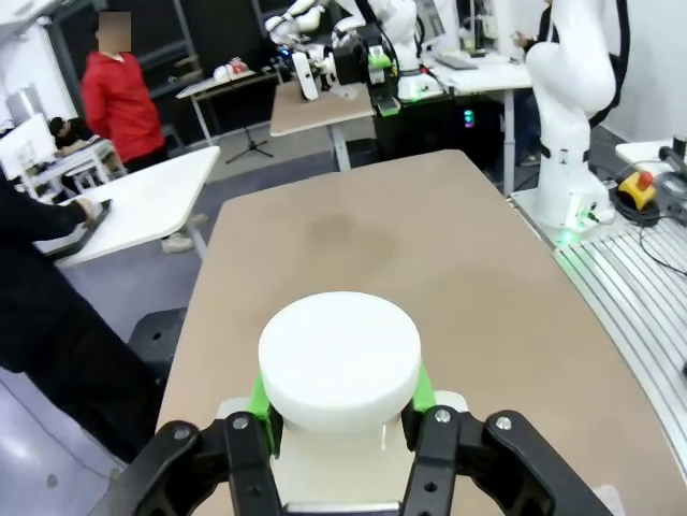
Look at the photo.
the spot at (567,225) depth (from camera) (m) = 0.755
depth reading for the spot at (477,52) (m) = 2.294
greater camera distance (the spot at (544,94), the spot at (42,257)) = spot at (42,257)
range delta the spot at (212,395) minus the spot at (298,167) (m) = -2.633
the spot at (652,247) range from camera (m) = 0.672
